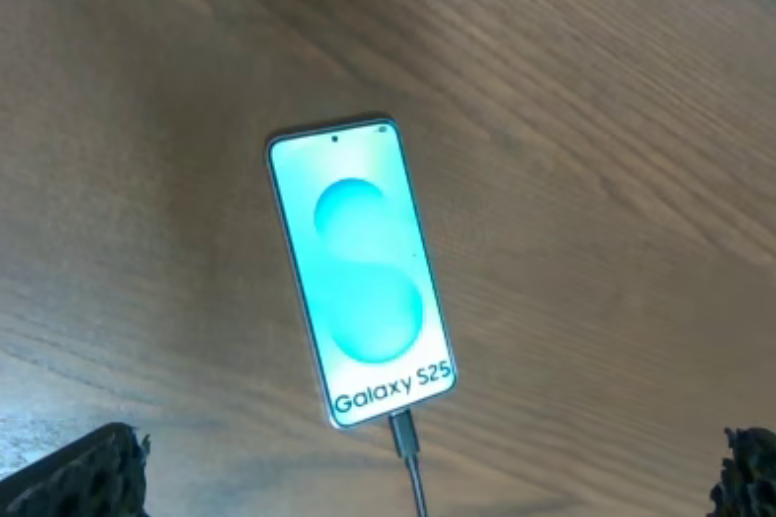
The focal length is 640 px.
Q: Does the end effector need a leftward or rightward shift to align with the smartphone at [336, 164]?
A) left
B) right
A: A
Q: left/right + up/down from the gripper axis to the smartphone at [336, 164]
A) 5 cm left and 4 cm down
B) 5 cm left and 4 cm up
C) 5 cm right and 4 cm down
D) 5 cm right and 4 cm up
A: A
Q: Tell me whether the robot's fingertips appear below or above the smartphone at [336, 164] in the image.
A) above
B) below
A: B
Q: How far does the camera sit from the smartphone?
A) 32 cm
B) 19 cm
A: A
